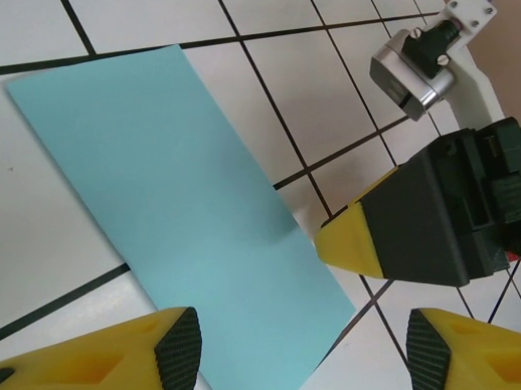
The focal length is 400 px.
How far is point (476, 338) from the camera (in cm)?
7.2
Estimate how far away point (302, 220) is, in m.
0.254
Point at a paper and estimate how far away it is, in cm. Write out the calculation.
Location: (160, 168)
Endpoints: (88, 62), (304, 380)
Apparent span = √((304 - 88)² + (380 - 62)²) = 384 px
Actual span ≈ 20.1 cm
Distance = focal length · actual span / apparent span = 400 · 20.1 / 384 = 20.9 cm
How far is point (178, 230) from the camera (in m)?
0.199
